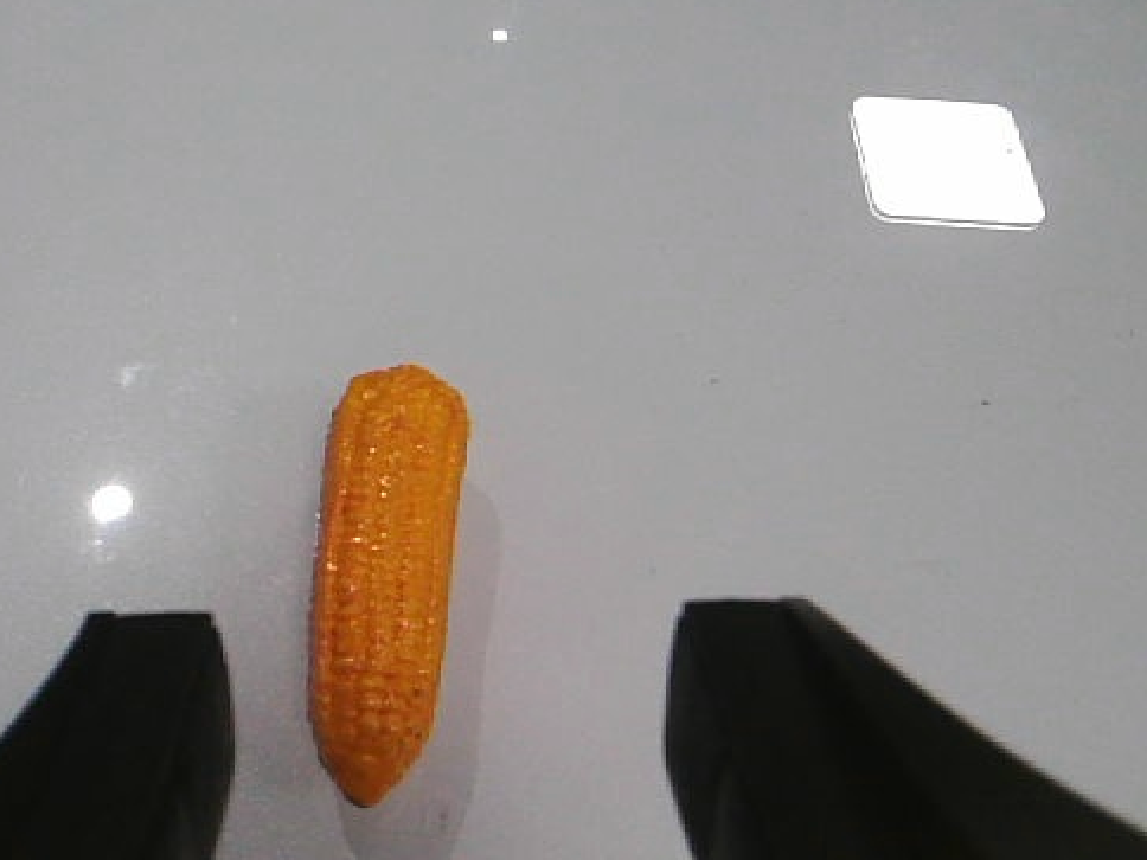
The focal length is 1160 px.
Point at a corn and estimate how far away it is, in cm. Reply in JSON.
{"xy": [394, 463], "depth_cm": 36.1}
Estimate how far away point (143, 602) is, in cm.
37.4
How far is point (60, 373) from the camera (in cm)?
42.7
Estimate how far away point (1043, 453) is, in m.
0.427
